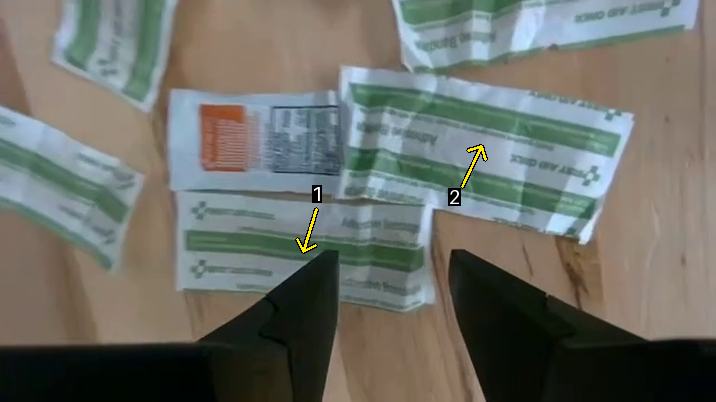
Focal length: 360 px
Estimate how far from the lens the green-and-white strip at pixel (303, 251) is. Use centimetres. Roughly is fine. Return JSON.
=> {"estimate_cm": 12}
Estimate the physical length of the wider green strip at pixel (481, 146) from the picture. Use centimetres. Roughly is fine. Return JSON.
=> {"estimate_cm": 8}
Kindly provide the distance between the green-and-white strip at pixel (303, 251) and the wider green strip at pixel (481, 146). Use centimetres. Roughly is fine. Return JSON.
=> {"estimate_cm": 6}
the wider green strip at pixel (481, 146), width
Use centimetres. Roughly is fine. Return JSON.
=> {"estimate_cm": 4}
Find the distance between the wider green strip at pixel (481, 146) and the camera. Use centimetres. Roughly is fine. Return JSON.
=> {"estimate_cm": 11}
